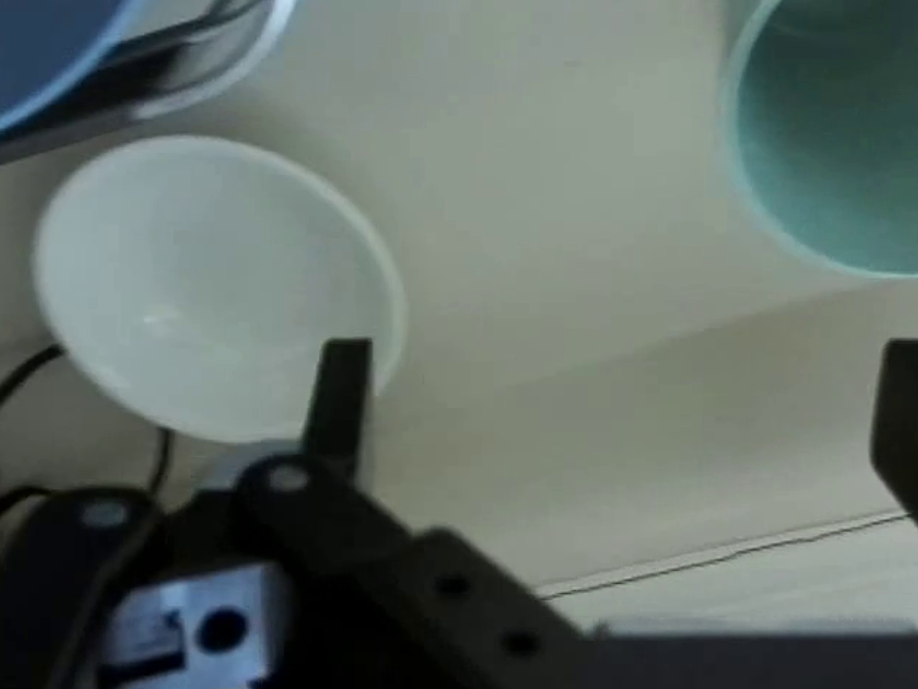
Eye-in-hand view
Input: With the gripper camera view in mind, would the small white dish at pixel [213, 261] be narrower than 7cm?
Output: No
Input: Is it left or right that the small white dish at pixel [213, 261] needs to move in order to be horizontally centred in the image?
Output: right
